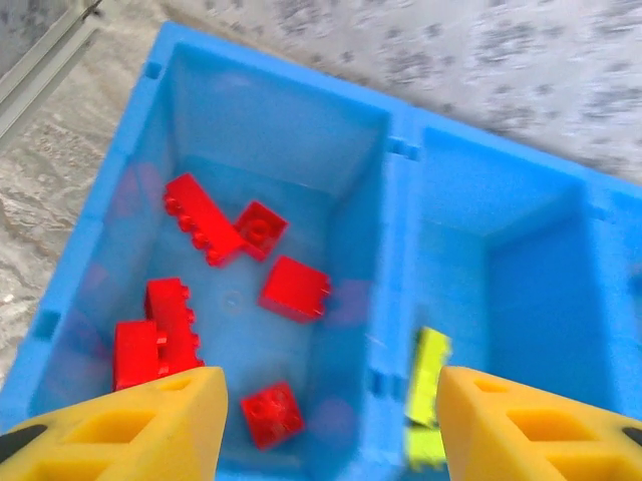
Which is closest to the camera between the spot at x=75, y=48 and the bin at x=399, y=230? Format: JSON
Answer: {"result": "bin at x=399, y=230"}
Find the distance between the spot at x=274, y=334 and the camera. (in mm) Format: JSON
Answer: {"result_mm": 283}
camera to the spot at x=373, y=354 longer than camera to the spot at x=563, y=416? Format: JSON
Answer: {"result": true}
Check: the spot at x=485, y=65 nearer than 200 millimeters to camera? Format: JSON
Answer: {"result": false}
